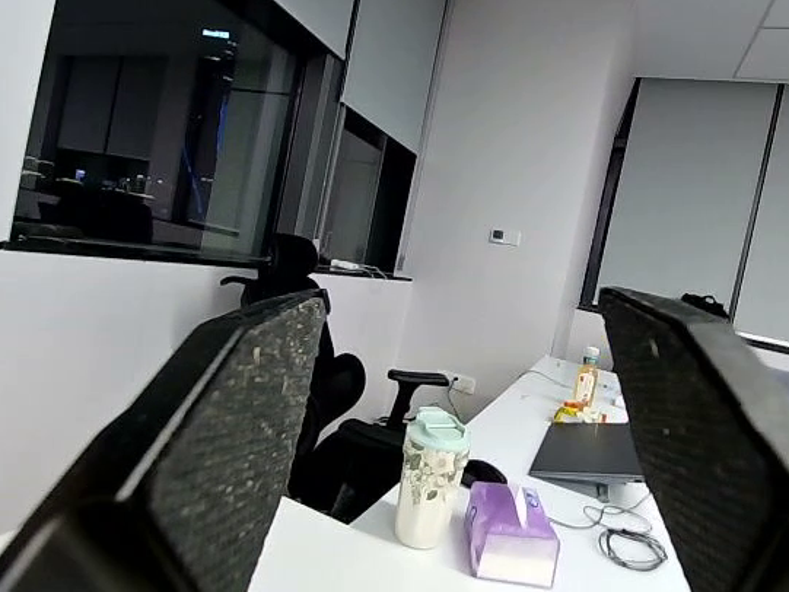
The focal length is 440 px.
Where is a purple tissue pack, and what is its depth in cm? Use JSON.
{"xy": [514, 540], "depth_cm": 52.7}
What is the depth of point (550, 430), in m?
1.05
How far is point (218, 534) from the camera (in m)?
0.06
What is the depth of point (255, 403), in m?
0.07
